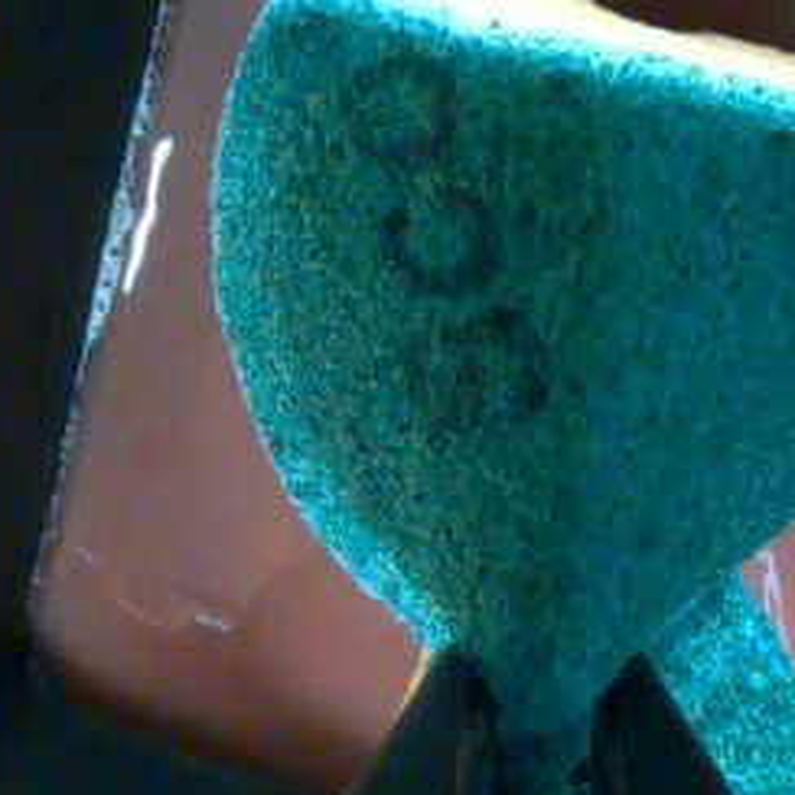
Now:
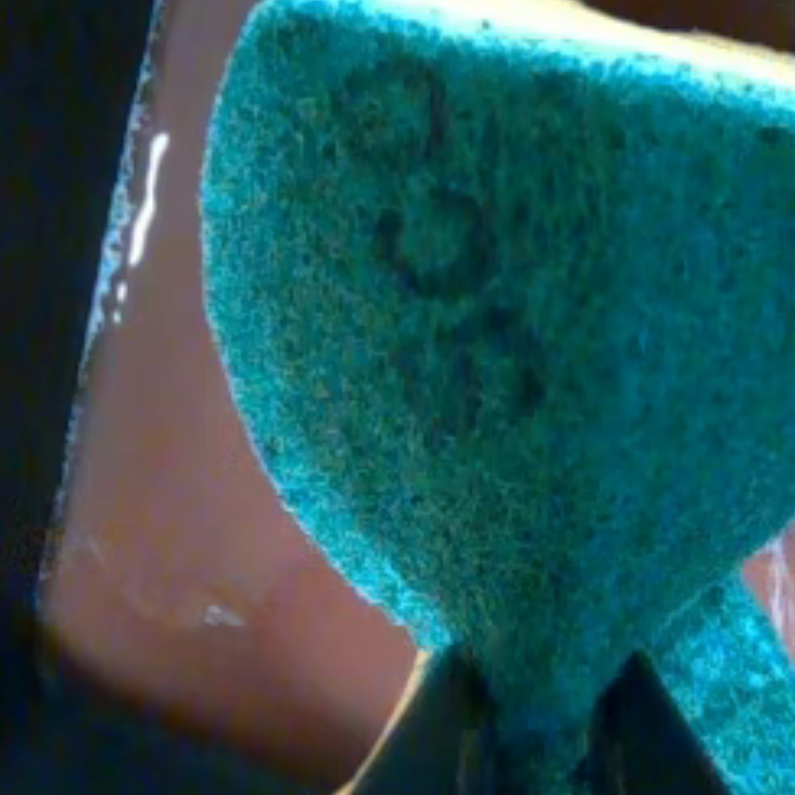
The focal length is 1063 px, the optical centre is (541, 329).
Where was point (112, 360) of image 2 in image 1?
[109, 363]
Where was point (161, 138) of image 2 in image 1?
[164, 143]
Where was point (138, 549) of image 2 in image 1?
[132, 553]
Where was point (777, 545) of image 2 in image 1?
[773, 547]
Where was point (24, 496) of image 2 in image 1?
[19, 499]
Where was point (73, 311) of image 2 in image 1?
[72, 315]
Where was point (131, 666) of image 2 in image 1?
[124, 670]
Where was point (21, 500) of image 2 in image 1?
[16, 503]
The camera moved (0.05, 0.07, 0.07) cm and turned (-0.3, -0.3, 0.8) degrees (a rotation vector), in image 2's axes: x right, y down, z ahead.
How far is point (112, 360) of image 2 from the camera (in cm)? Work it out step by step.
In image 1: (109, 363)
Lens distortion: small
With the camera's turn undone = (109, 363) rotated by (0.3, 0.3, -0.8) degrees = (116, 363)
Disparity in x = 116 - 112 = 4 px, too small to triangulate
Estimated depth ~ 18.4 cm
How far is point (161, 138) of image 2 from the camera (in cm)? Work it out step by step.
In image 1: (164, 143)
Lens distortion: small
With the camera's turn undone = (164, 143) rotated by (0.3, 0.3, -0.8) degrees = (167, 143)
Disparity in x = 167 - 161 = 6 px, too small to triangulate
Estimated depth ~ 16.8 cm
